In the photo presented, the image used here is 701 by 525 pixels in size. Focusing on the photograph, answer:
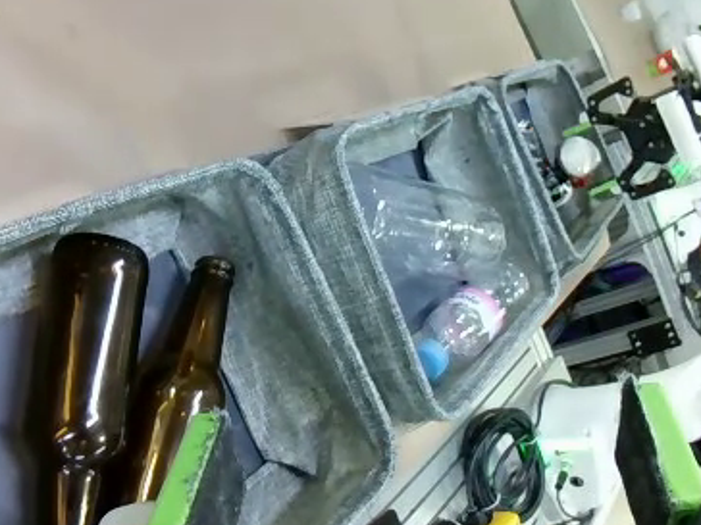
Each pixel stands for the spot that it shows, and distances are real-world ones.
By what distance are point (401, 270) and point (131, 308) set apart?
1.050 ft

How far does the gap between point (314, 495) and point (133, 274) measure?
19.3cm

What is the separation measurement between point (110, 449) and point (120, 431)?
11 mm

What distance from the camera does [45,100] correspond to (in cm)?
40.8

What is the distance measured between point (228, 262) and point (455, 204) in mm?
334

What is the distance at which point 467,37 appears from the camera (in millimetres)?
903

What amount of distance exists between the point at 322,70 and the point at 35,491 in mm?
453

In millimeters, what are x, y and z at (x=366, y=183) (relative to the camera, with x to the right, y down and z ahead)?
(15, -71, 627)

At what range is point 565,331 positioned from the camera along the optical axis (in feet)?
8.179

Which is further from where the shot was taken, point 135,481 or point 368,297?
point 368,297

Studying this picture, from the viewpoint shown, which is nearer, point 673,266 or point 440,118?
point 440,118

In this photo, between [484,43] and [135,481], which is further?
[484,43]

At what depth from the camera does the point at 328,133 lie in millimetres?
467

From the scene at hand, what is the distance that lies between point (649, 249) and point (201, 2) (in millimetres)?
1697

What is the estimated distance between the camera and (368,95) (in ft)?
2.241

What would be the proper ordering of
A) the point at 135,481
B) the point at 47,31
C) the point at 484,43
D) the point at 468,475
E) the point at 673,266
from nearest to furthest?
the point at 135,481 < the point at 47,31 < the point at 468,475 < the point at 484,43 < the point at 673,266

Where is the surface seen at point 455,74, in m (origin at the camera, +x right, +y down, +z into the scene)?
(0.133, -0.235, 0.848)

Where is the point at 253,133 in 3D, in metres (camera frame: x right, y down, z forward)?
(-0.077, -0.102, 0.545)

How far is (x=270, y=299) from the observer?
0.446m

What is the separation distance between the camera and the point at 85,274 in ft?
1.120

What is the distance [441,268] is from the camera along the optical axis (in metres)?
0.680

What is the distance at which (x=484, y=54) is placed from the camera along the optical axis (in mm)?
928

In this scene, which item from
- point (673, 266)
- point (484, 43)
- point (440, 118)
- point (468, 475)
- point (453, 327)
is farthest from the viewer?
point (673, 266)
